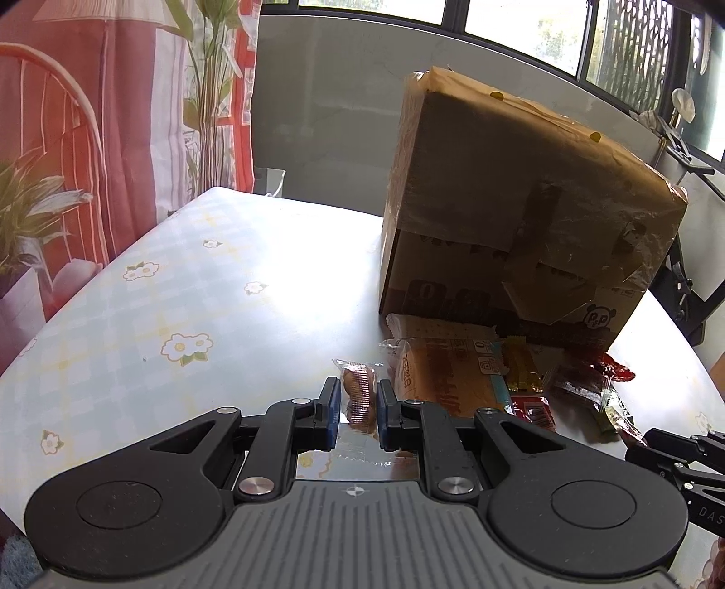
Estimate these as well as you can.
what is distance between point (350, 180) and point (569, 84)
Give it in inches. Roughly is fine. 48
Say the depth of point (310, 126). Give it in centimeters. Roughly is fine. 133
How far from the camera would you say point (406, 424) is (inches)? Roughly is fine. 4
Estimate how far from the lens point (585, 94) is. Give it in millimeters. 1145
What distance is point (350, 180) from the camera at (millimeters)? 1496
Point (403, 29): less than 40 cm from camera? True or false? False.
